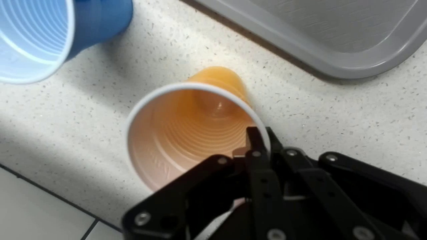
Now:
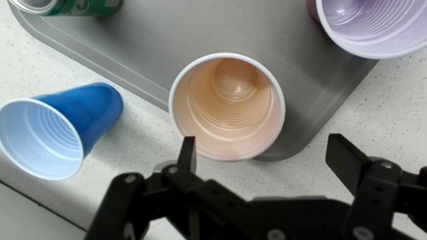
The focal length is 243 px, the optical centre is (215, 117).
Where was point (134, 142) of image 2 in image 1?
[150, 69]
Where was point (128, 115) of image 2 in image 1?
[141, 25]
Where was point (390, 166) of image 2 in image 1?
on the gripper
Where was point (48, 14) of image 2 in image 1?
out of view
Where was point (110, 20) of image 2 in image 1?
out of view
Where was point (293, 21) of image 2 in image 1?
out of view
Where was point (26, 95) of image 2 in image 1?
out of view
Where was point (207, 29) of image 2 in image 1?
out of view
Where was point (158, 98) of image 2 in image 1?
out of view
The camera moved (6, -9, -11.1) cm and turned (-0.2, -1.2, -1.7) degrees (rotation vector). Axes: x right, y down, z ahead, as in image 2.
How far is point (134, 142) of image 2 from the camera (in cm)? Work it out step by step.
In image 1: (150, 69)
Lens distortion: small
Without the rotation = (150, 69) rotated by (0.2, 1.2, 1.7) degrees = (157, 67)
Disparity in y = 67 - 142 = -75 px
Pixels from centre = 67 - 117 = -50 px
Depth = (focal length * move down - pixels from centre * move ahead) / disparity = (243 * (-9) - (-50) * (-11.1)) / (-75) = (-2187 - 555) / (-75) = -2742 / (-75) = 36.6 cm
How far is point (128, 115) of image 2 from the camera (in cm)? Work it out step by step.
In image 1: (141, 25)
Lens distortion: small
Without the rotation = (141, 25) rotated by (0.2, 1.2, 1.7) degrees = (149, 23)
Disparity in y = 23 - 115 = -92 px
Pixels from centre = 23 - 117 = -94 px
Depth = (focal length * move down - pixels from centre * move ahead) / disparity = (243 * (-9) - (-94) * (-11.1)) / (-92) = (-2187 - 1043.4) / (-92) = -3230.4 / (-92) = 35.1 cm
